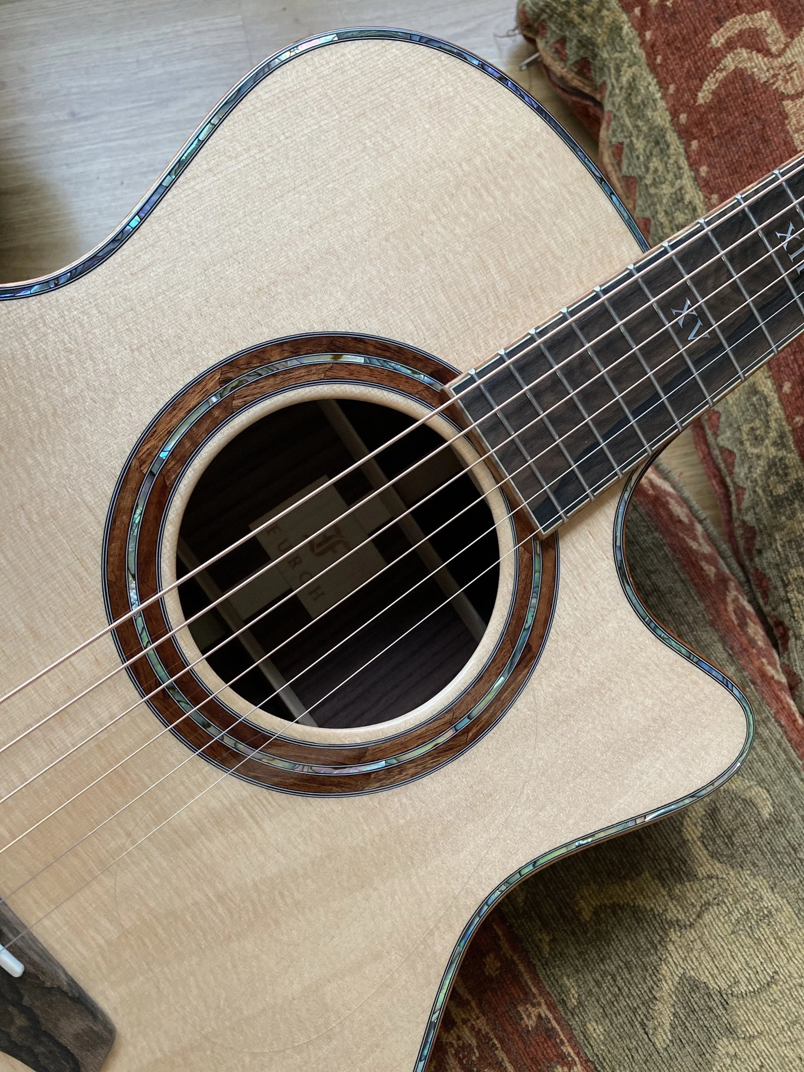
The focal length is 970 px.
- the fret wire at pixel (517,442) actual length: 49 millimeters.
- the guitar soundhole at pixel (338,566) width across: 110 millimeters.
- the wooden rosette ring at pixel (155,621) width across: 127 millimeters.
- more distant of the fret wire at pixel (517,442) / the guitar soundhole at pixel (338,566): The guitar soundhole.
